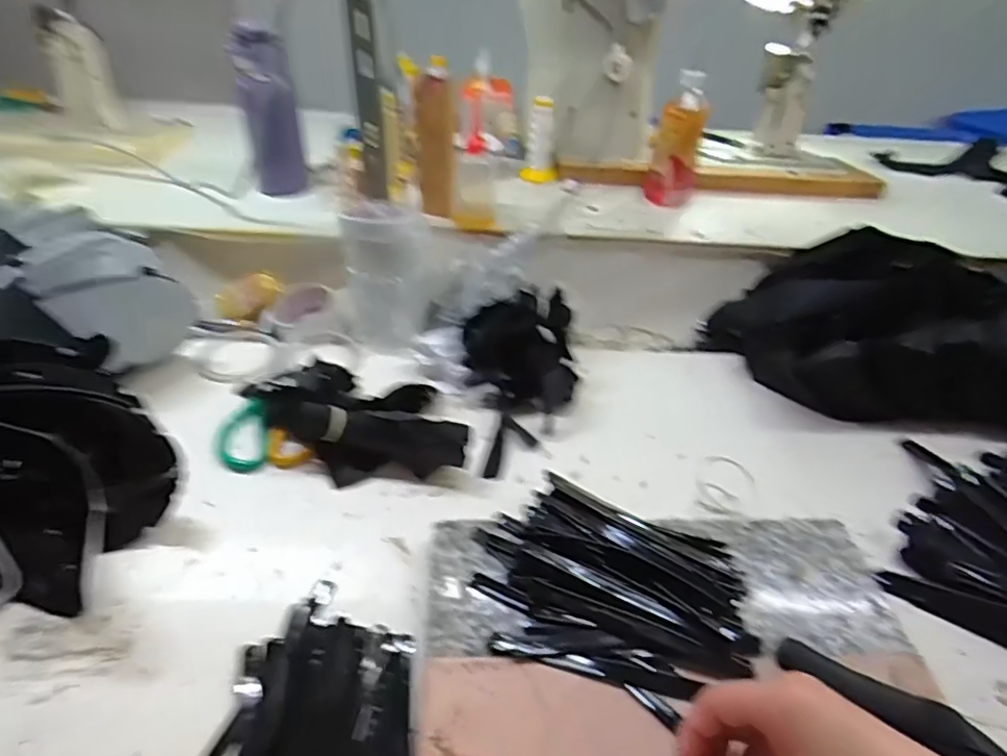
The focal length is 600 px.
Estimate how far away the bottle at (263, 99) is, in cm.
86.5
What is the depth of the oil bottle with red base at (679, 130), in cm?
89.2
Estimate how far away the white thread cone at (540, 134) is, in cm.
96.6
